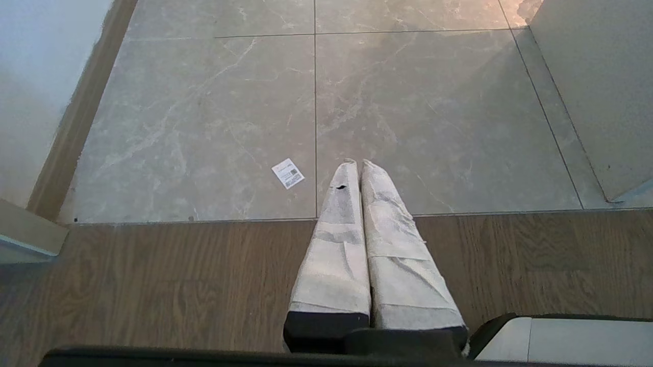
How far away does the spot at (147, 281) sit from the point where this was shot?
A) 69.0 centimeters B) 48.9 centimeters
A)
I need the actual distance from the spot at (296, 155) to the spot at (94, 240), not the on-screen one.
A) 234.9 centimeters B) 49.1 centimeters C) 22.4 centimeters D) 107.3 centimeters
B)
I want to know how far the spot at (247, 53) is from the camera.
A) 99.0 centimeters B) 184.9 centimeters
A)
How much distance separates the camera from the spot at (28, 257)?
A) 101.2 centimeters B) 70.0 centimeters
B)
